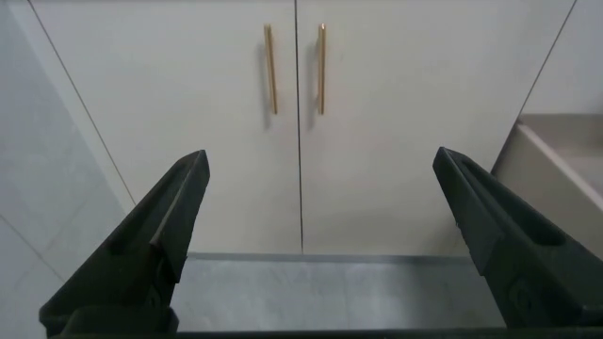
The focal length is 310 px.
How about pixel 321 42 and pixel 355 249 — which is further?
pixel 355 249

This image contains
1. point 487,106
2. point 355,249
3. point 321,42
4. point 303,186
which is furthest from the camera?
point 355,249

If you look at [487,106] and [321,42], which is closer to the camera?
[321,42]

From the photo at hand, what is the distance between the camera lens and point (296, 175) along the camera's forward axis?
0.690 m

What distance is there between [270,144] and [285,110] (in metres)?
0.086

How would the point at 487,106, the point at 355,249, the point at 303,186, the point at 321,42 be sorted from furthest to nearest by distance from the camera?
1. the point at 355,249
2. the point at 303,186
3. the point at 487,106
4. the point at 321,42

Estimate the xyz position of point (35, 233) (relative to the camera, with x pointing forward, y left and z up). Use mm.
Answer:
(534, 466, -105)

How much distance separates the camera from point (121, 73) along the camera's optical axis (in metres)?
0.542

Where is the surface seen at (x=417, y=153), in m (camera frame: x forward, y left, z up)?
(0.638, -0.244, 0.041)

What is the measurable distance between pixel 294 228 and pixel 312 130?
313 millimetres

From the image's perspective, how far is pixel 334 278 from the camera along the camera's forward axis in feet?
3.176

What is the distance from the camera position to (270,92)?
0.532 m

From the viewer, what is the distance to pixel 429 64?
1.681 ft

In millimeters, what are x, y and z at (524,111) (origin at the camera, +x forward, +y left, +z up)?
(566, -417, 116)

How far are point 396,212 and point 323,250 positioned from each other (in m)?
0.245

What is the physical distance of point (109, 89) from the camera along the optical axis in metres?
0.564

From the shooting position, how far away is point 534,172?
0.556 metres

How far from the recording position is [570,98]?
1.794ft

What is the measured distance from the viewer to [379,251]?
2.866 ft

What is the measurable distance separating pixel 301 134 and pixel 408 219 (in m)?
0.372

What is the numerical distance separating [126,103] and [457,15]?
0.590m

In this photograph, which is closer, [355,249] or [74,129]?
[74,129]

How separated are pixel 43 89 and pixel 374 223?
0.750 metres
